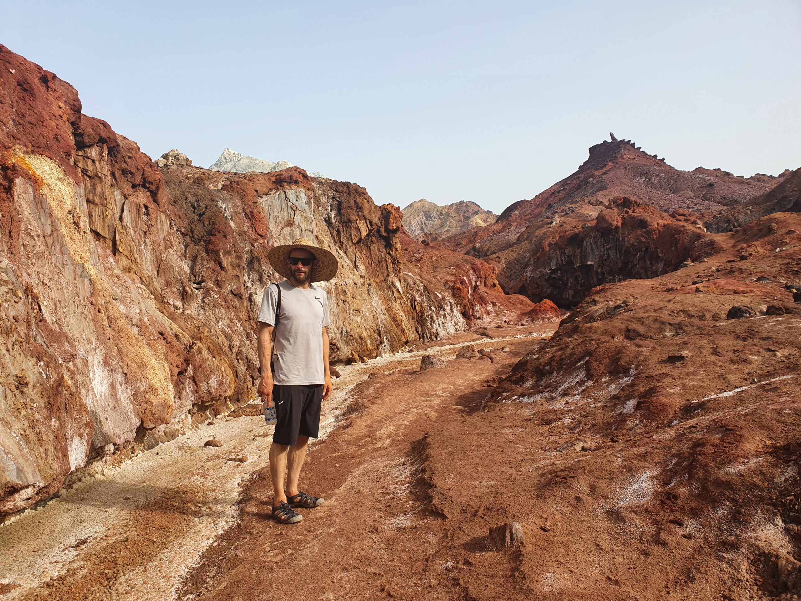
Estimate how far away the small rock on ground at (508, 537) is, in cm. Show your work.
Opposite edges: (489, 536), (523, 536)
True size: about 26.8 cm
Size in pixels = 523 - 489 = 34 px
Focal length: about 460 px
Distance = focal length * true size / size in pixels = 460 * 26.8 / 34 = 362.6 cm
